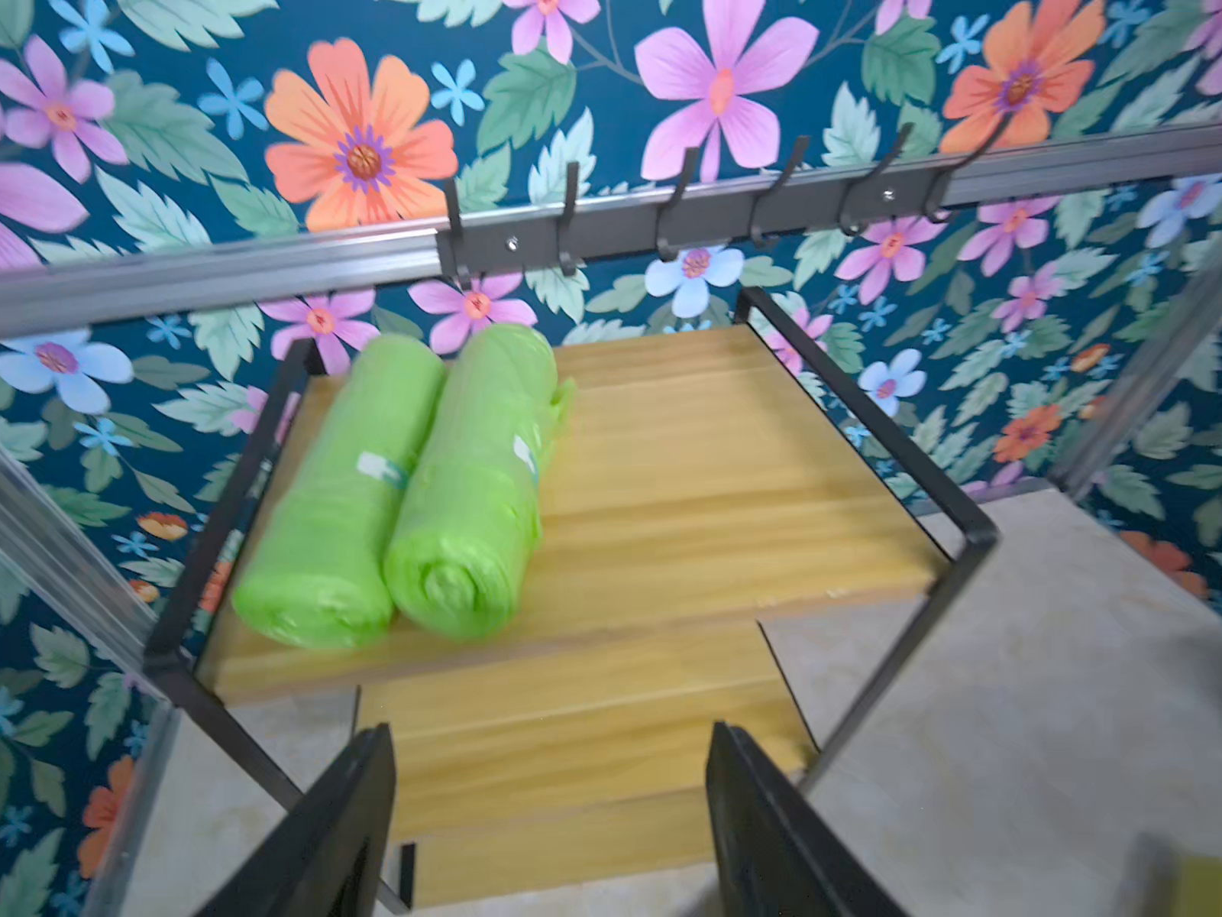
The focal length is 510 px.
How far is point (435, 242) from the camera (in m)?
0.362
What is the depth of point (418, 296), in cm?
41.1
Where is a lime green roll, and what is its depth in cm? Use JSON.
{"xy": [468, 529], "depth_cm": 16.3}
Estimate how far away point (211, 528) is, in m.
0.203
